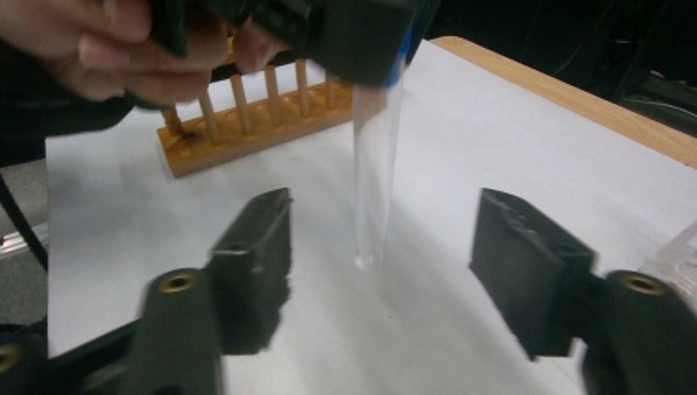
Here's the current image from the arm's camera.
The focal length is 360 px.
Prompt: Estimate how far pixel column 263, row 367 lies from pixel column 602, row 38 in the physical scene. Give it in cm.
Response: 156 centimetres

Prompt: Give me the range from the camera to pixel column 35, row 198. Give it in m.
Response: 1.18 metres

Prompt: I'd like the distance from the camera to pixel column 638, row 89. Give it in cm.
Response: 157 centimetres

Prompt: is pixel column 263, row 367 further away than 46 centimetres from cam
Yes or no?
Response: No

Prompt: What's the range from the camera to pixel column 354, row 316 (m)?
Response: 0.22 metres

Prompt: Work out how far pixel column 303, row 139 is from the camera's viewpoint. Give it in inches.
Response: 14 inches

